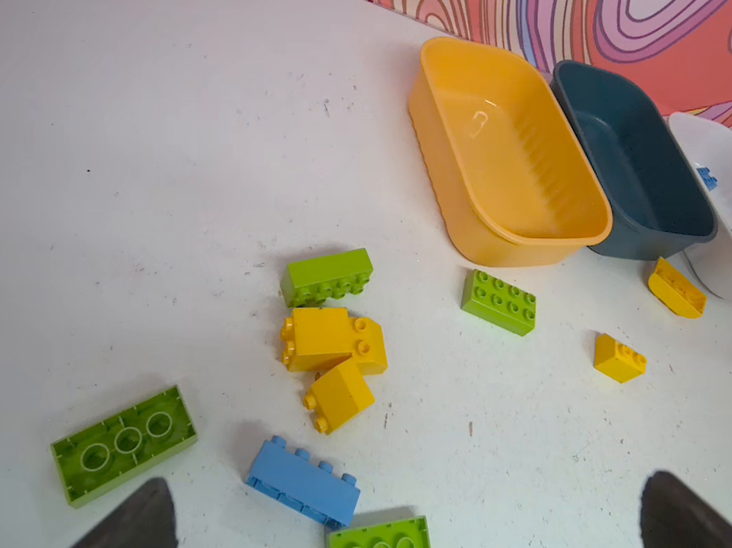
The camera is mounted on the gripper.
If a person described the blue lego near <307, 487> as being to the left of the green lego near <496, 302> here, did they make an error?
no

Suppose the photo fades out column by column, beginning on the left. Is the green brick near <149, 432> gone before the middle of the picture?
yes

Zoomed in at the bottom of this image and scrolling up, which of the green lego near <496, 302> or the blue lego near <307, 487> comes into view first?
the blue lego

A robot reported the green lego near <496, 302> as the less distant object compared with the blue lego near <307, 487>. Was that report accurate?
no

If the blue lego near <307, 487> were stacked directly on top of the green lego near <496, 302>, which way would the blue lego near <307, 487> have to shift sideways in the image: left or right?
right

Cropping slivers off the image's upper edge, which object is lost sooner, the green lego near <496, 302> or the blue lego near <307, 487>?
the green lego

